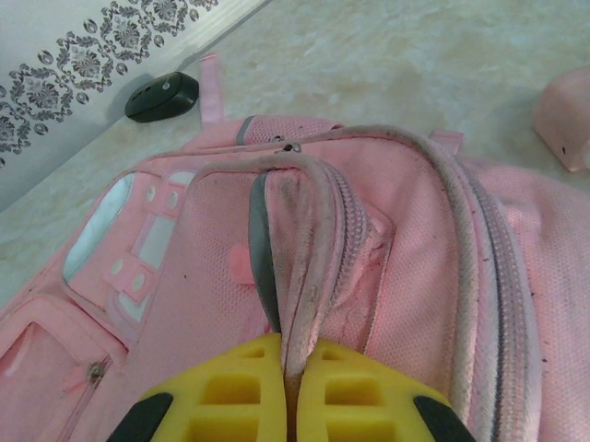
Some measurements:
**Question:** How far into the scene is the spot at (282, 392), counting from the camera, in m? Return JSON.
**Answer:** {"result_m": 0.065}

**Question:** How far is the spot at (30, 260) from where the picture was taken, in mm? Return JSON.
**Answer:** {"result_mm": 382}

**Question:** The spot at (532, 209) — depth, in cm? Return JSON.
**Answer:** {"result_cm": 12.1}

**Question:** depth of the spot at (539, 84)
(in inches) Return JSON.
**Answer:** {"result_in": 13.5}

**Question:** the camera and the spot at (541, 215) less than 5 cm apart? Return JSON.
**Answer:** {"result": false}

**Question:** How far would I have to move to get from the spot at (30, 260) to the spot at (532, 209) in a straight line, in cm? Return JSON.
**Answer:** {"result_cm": 44.4}

